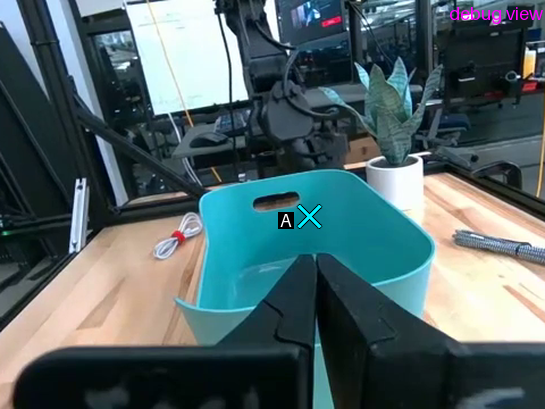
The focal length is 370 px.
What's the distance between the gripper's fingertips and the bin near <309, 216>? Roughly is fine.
361 mm
